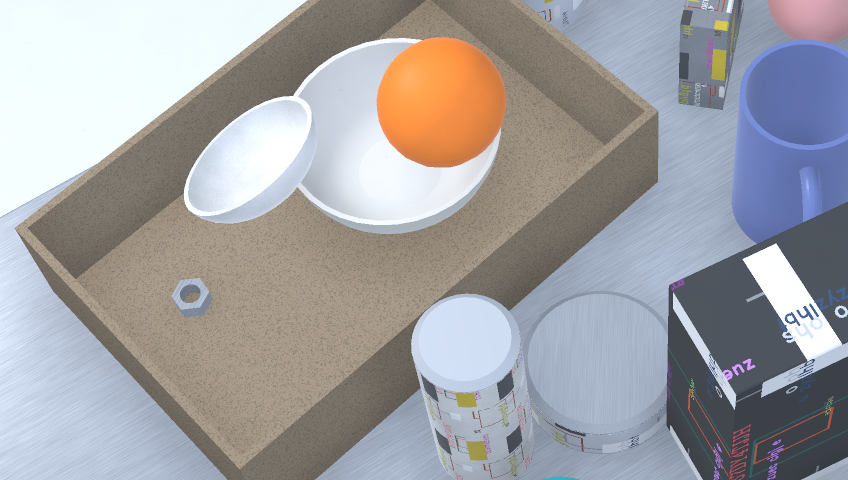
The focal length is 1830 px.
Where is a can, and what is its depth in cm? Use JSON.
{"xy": [598, 371], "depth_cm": 97.2}
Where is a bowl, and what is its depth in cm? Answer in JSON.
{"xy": [253, 162], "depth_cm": 104.5}
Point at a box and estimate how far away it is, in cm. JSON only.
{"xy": [707, 50], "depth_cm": 103.5}
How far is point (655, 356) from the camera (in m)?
0.97
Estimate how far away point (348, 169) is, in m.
1.08
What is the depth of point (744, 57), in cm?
110.1
